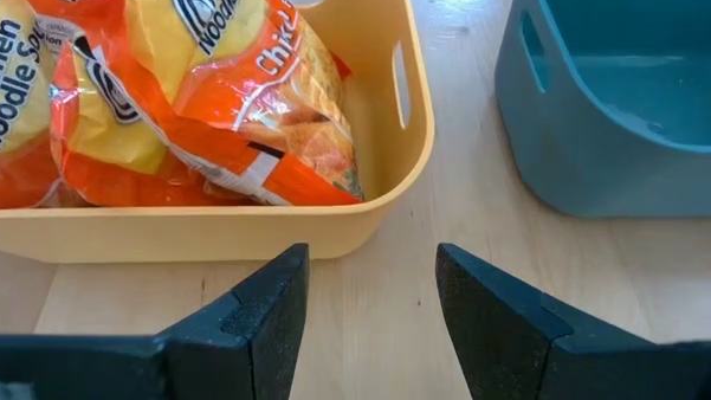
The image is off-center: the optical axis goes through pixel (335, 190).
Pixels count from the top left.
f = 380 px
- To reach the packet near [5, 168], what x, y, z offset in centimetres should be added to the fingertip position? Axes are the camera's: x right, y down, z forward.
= (-13.0, -2.7, 2.8)
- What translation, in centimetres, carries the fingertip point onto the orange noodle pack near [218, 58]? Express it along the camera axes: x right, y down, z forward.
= (-4.8, -6.2, 1.3)
